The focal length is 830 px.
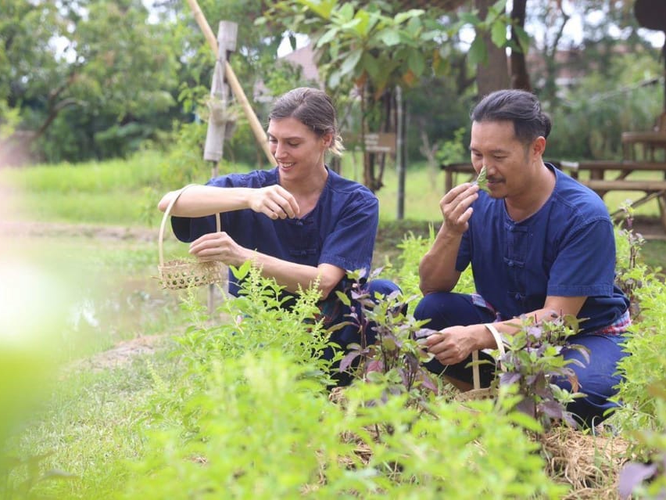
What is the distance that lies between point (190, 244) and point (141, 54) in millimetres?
9927

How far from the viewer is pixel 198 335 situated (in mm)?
2201

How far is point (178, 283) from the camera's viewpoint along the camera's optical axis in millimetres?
2834

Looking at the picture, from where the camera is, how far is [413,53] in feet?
20.4

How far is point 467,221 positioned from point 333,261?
0.52 metres

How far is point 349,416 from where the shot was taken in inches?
59.8

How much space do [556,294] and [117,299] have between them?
4.66m

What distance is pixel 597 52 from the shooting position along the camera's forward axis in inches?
824

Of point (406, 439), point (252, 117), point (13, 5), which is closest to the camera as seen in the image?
point (406, 439)

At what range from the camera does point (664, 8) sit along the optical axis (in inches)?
358

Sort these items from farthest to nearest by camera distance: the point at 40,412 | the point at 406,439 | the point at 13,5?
1. the point at 13,5
2. the point at 40,412
3. the point at 406,439

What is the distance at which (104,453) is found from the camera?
9.68ft

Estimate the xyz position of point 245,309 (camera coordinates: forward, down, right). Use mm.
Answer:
(2257, 161, -238)

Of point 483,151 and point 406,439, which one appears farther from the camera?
point 483,151

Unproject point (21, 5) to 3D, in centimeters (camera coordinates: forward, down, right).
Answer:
(1135, -332, -422)

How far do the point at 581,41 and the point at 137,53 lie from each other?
13.0m

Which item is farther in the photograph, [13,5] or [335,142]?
[13,5]

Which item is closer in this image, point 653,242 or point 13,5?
point 653,242

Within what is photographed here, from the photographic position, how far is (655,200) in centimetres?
1161

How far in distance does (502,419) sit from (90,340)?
421 centimetres

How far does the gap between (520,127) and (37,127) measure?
711 inches

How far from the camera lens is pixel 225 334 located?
7.43ft

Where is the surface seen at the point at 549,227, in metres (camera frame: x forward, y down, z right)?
(2.90, -0.08, 0.76)
